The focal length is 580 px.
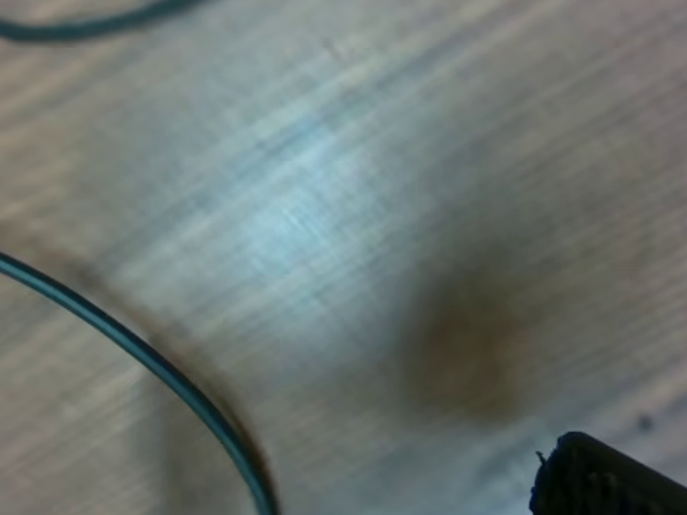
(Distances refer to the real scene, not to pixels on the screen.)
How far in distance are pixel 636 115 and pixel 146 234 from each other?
123 millimetres

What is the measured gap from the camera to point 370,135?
0.144m

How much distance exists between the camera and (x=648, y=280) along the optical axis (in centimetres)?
14.2

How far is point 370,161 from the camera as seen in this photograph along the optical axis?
5.68 inches

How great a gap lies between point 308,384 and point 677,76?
0.113 meters

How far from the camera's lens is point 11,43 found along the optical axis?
150mm

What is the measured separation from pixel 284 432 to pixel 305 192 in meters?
0.062

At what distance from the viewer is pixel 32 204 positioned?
15.1cm

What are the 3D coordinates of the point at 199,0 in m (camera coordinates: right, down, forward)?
(-0.038, -0.067, 0.146)

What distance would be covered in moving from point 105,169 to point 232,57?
0.149ft

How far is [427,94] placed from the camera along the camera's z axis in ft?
0.469

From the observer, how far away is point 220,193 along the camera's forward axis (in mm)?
147

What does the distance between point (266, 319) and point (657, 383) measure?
0.306ft

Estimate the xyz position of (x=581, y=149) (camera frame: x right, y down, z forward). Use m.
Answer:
(0.055, -0.025, 0.141)

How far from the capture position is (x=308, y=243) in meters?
0.146

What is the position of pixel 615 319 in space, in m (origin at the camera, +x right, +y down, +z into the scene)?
(0.063, 0.014, 0.142)

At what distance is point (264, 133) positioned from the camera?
14.6cm

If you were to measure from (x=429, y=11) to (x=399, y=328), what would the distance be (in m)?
0.078
